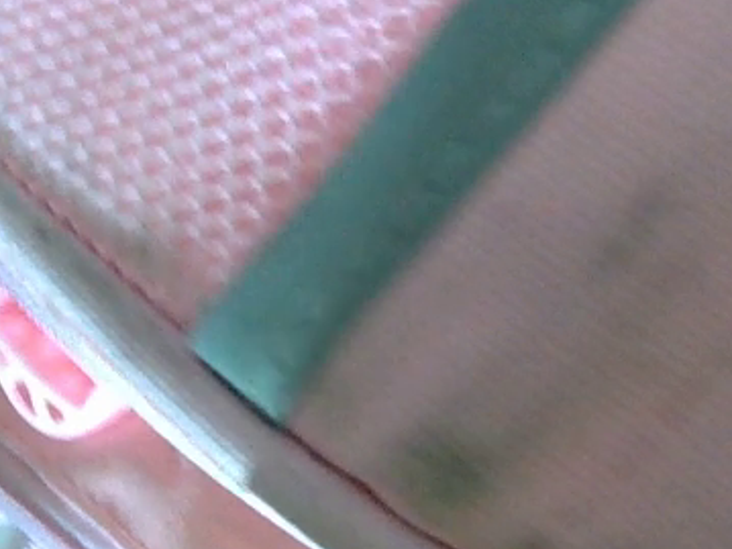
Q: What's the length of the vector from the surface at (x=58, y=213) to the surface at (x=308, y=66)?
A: 2.6 cm
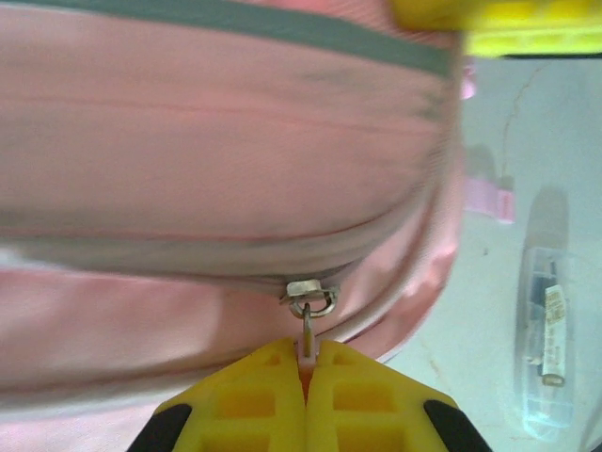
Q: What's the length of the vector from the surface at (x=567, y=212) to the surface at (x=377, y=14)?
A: 29.9 cm
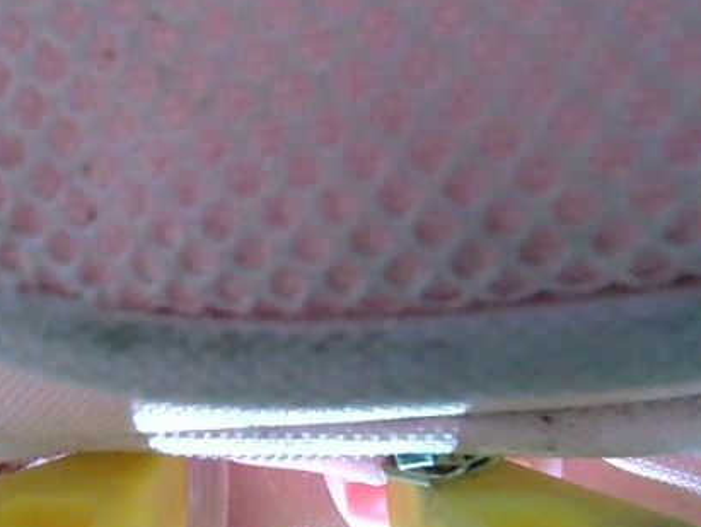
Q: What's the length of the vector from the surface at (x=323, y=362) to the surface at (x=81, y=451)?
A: 3.4 cm
